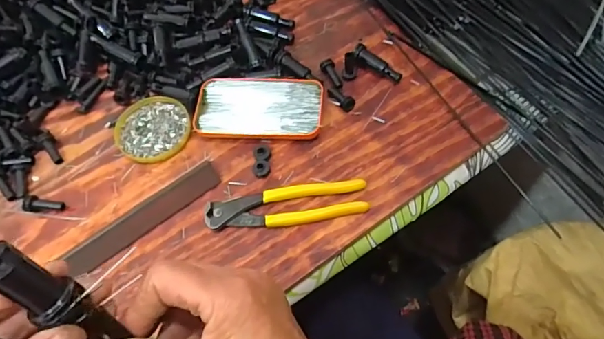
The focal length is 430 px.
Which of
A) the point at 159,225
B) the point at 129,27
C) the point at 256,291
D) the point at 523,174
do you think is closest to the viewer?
the point at 256,291

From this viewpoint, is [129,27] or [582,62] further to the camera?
[129,27]

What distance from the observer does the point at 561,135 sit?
0.489 metres

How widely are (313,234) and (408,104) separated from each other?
19.3 centimetres

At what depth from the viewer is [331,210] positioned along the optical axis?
44.2 centimetres

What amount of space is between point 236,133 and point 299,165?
0.085 meters

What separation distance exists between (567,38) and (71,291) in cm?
54.7

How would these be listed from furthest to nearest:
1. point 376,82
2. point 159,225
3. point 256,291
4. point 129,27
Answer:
point 129,27
point 376,82
point 159,225
point 256,291

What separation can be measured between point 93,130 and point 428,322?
92.7cm

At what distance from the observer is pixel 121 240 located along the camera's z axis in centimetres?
46.3

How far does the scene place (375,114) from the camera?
0.505m

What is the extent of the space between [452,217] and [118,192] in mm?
845

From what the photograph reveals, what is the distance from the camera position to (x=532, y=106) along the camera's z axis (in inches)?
19.85

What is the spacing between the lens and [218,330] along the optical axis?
22.7 cm

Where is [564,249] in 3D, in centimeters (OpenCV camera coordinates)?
(37.9, 11.5, 59.4)

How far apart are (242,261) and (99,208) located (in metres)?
0.174

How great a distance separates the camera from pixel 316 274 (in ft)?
1.475

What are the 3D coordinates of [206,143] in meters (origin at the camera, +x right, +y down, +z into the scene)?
(-0.108, -0.030, 0.513)

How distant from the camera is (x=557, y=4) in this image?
1.646 feet

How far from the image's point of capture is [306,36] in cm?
57.5

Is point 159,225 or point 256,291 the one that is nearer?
point 256,291

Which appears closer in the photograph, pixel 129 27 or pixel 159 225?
pixel 159 225

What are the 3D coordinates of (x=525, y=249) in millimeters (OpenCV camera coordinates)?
(325, 116, 604)
